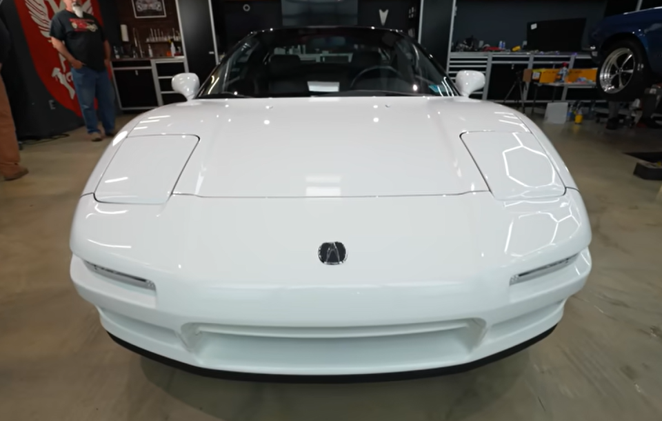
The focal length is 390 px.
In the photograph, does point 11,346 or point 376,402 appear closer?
point 376,402

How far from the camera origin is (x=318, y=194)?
39.9 inches

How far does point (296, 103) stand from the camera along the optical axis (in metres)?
1.58

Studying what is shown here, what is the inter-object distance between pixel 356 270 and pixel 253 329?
264 mm

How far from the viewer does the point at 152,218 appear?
961 mm

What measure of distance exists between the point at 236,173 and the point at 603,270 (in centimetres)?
181

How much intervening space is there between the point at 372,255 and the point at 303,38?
1.59 metres

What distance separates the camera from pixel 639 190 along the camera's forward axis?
9.85 feet

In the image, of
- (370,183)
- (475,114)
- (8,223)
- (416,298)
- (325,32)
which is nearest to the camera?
(416,298)

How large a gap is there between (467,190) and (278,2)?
7.95 m

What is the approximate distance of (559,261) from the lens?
95cm

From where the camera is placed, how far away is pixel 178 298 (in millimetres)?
849

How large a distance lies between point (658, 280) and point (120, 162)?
7.49 feet

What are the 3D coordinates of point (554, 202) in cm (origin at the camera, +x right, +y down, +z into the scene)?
(59, -2, 102)

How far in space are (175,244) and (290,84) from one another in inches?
44.7

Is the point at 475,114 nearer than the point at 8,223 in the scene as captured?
Yes

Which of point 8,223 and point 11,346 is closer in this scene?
point 11,346

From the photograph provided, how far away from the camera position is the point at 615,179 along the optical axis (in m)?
3.27

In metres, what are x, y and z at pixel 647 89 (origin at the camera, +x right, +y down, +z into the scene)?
(3.03, -1.16, 3.74)

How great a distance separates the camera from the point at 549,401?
116 cm

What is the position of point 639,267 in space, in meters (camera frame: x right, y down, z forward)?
(1.52, 0.28, 1.92)

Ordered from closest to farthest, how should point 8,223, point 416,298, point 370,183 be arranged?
point 416,298 → point 370,183 → point 8,223

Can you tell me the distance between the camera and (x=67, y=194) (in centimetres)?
305
